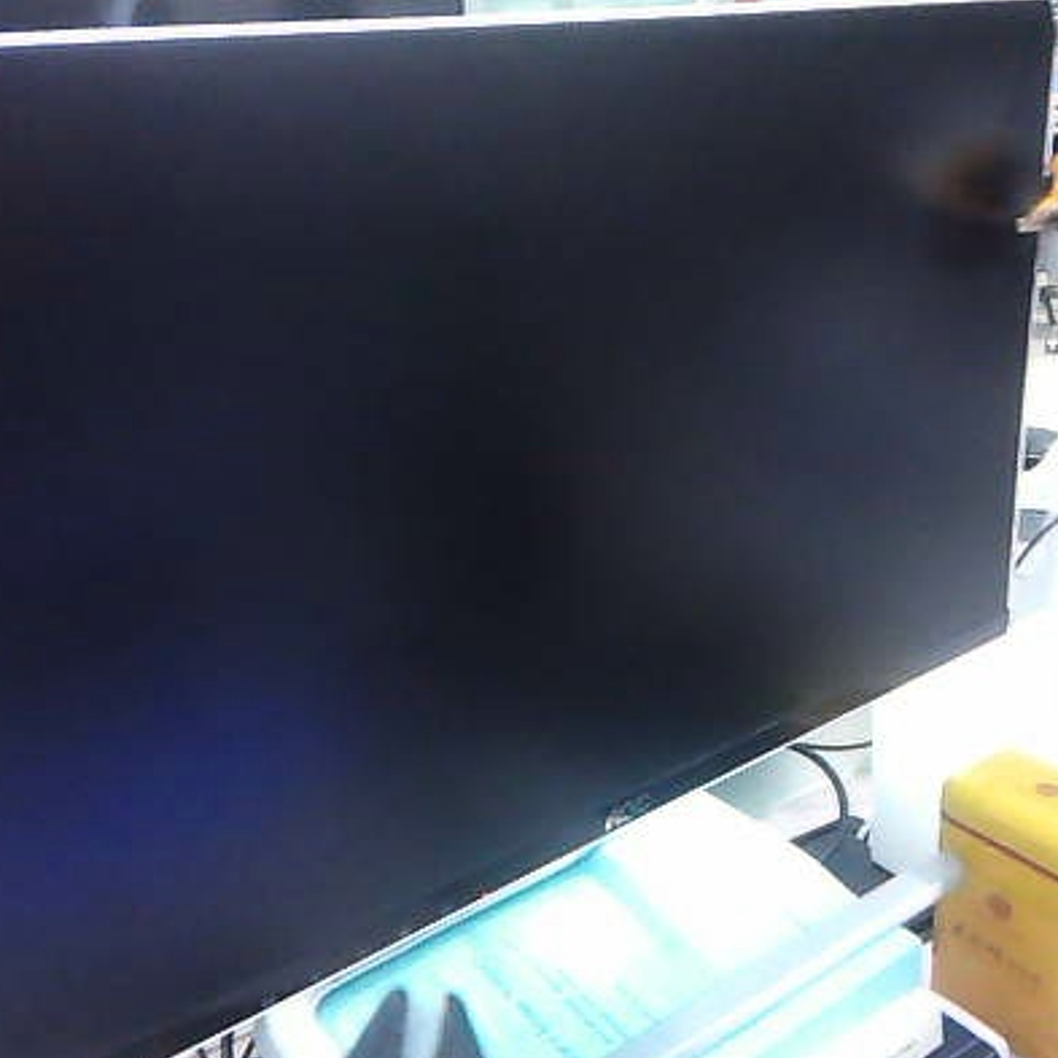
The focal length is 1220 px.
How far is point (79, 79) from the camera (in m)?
0.307
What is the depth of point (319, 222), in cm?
35.3
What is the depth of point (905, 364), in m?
0.515
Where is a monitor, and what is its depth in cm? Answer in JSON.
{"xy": [319, 464], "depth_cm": 37.4}
